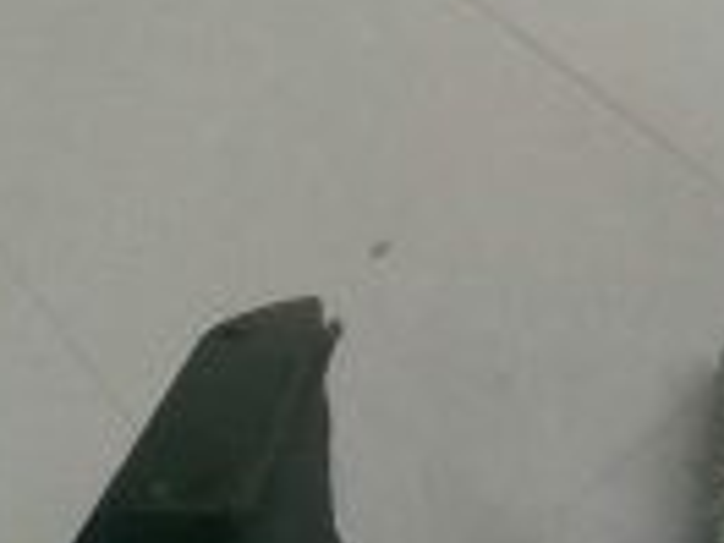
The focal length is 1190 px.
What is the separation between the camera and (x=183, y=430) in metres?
0.082

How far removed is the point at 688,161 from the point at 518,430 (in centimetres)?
5.6

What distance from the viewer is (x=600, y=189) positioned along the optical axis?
0.185 meters

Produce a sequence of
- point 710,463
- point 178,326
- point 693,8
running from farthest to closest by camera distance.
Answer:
point 693,8 > point 178,326 > point 710,463

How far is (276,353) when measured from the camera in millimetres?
94

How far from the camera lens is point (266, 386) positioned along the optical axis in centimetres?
8.9

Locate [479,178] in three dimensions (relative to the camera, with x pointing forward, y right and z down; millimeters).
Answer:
(189, 19, -15)

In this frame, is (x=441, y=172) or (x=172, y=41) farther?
(x=172, y=41)

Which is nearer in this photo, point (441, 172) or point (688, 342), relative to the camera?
point (688, 342)

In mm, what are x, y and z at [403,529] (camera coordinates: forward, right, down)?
(154, 6, 34)

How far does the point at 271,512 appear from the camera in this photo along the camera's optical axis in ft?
0.257

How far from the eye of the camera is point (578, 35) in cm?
20.6

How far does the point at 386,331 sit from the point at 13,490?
0.182ft

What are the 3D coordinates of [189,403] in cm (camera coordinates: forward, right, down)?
(8.7, -1.2, 1.0)

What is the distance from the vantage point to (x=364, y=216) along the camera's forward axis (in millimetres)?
186

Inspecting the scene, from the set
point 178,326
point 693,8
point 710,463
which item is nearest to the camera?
point 710,463

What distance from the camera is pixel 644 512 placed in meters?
0.151

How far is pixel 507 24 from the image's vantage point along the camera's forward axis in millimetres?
210

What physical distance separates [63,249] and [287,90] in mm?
46

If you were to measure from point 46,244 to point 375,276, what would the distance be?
52 millimetres

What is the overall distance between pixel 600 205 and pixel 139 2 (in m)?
0.094

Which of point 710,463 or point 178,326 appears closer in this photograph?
point 710,463
